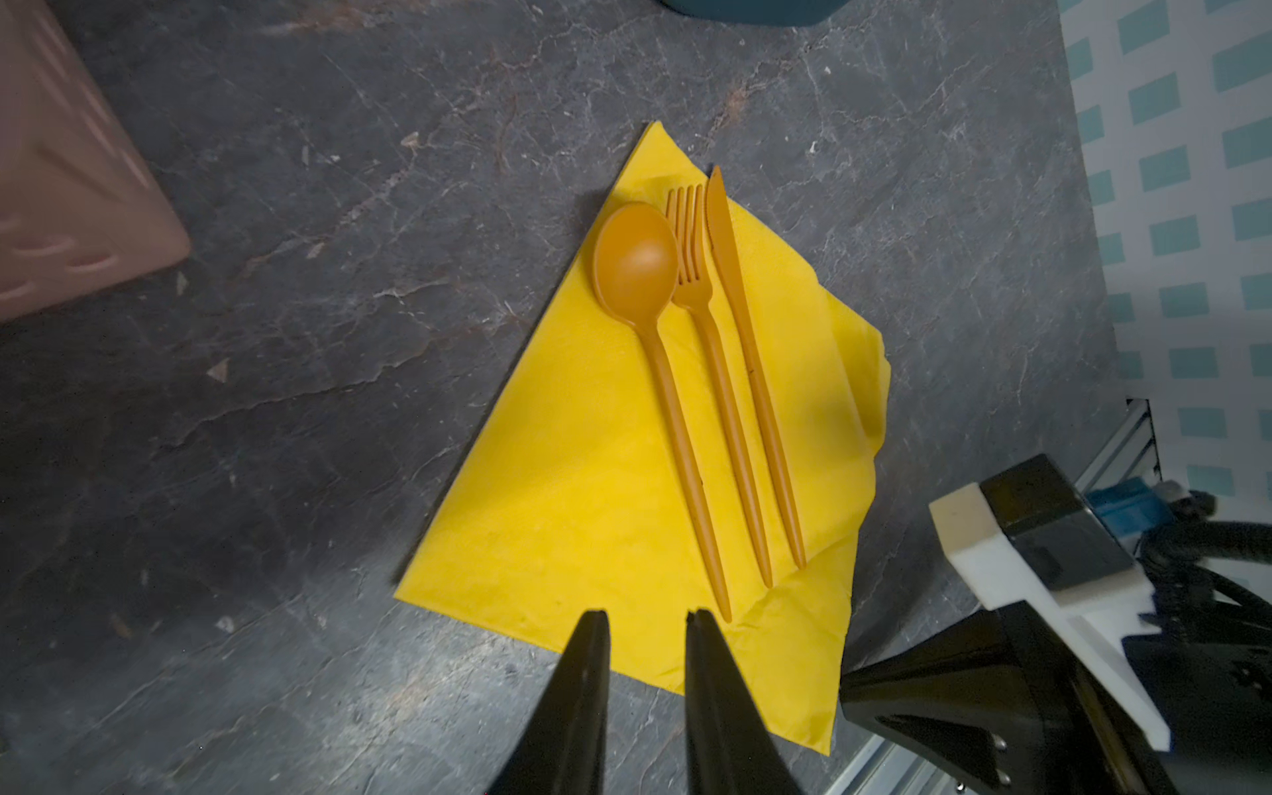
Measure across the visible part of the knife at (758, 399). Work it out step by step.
Real size ≈ 18.4 cm
Edges: (709, 178), (796, 566)
Apparent size = √((796 - 709)² + (566 - 178)²) = 398 px
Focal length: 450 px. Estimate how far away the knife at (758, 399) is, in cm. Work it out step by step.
Depth = focal length × real size / apparent size = 450 × 18.4 / 398 = 20.8 cm
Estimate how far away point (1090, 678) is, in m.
0.17
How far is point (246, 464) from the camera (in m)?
0.13
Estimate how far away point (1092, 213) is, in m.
0.46
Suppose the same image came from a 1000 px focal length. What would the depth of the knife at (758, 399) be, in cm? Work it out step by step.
Depth = focal length × real size / apparent size = 1000 × 18.4 / 398 = 46.2 cm
